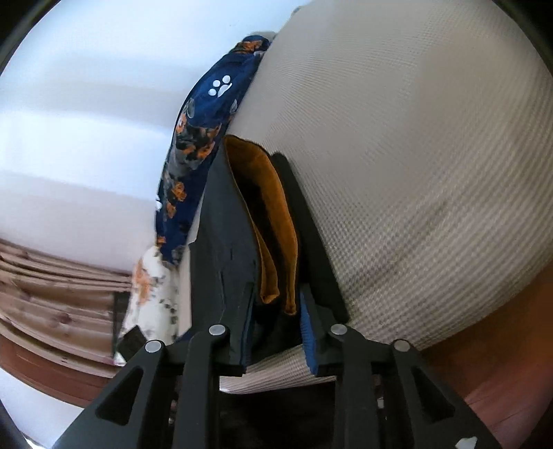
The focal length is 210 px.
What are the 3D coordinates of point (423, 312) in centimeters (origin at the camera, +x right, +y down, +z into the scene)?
(7.2, 3.8, 8.0)

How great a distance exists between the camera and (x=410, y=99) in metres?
0.099

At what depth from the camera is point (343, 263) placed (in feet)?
0.440

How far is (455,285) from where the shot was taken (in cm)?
6.9

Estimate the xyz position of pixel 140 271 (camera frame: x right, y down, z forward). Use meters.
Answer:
(-0.733, 0.201, 0.968)

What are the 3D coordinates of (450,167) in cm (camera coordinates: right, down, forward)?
(8.9, -3.4, 7.7)

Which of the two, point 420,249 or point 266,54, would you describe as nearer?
point 420,249

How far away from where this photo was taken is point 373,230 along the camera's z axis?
11.7cm

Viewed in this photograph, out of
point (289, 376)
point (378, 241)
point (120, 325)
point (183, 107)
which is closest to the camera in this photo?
point (378, 241)

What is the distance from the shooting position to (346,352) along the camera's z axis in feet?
0.197

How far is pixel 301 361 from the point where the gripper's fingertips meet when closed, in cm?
6.6

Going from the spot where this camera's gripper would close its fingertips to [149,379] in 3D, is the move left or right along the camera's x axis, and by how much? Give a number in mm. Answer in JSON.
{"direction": "left", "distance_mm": 40}

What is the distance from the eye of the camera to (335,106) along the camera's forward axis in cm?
16.6

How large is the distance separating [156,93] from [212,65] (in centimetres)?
21.3

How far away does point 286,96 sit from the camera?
260 mm

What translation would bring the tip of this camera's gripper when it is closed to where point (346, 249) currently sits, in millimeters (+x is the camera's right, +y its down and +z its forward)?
(45, -27, 5)

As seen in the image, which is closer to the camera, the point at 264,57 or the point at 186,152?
the point at 264,57

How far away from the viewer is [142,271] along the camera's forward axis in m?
0.955

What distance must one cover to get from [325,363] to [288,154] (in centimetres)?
21.0

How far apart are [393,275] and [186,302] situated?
65.0 centimetres

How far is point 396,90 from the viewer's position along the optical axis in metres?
0.108

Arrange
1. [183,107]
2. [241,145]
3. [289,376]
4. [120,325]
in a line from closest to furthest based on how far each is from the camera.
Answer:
[289,376], [241,145], [183,107], [120,325]

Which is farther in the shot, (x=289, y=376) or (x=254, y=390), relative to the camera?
(x=254, y=390)

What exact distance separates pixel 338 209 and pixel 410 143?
0.229 ft

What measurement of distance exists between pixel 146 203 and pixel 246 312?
0.975m

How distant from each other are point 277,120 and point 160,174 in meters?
0.694

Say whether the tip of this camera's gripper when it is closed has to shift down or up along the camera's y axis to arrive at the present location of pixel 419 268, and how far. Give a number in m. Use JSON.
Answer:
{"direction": "up", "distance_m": 0.019}
